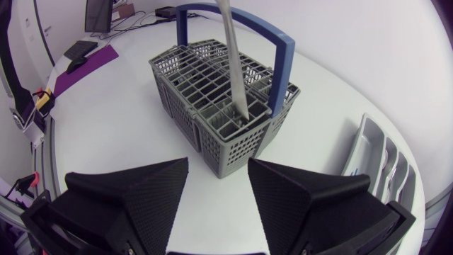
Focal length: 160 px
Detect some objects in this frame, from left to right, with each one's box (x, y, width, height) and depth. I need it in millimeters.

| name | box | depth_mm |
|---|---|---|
| brown cardboard box | [112, 4, 23, 18] | 1494 |
| gray dishwasher cutlery basket | [149, 4, 151, 174] | 223 |

